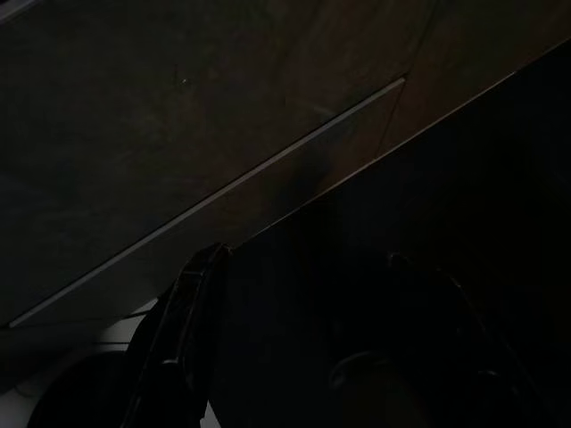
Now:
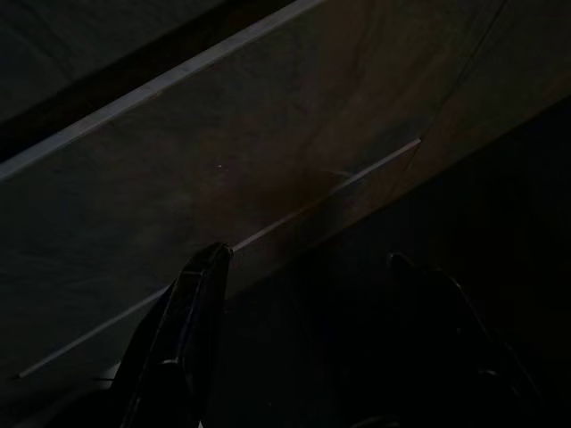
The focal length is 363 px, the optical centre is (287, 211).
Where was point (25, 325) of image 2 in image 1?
[1, 263]
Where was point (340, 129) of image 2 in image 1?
[313, 50]
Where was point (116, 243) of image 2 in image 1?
[84, 168]
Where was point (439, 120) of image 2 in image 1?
[422, 55]
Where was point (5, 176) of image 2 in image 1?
out of view
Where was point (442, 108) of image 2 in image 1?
[424, 38]
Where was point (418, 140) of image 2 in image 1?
[402, 79]
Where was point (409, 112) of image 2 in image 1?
[387, 39]
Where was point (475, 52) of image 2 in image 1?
out of view
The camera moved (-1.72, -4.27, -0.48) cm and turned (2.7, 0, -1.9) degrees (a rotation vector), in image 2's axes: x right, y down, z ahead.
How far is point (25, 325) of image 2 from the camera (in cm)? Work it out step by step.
Same point in image 1: (1, 263)
Lens distortion: small
Corrected for the turn = (1, 263) rotated by (-2.7, 0, 1.9) degrees = (-3, 271)
Parallax in y = 271 - 325 = -54 px
Pixels from centre = 271 - 211 = 60 px
Depth = (focal length * move down - pixels from centre * move ahead) / parallax = (363 * (-4.27) - 60 * (-0.48)) / (-54) = (-1550.01 - (-28.8)) / (-54) = -1521.21 / (-54) = 28.2 cm
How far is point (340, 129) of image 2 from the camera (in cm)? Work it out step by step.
Same point in image 1: (313, 50)
Lens distortion: small
Corrected for the turn = (313, 50) rotated by (-2.7, 0, 1.9) degrees = (317, 71)
Parallax in y = 71 - 129 = -58 px
Pixels from centre = 71 - 211 = -140 px
Depth = (focal length * move down - pixels from centre * move ahead) / parallax = (363 * (-4.27) - (-140) * (-0.48)) / (-58) = (-1550.01 - 67.2) / (-58) = -1617.21 / (-58) = 27.9 cm
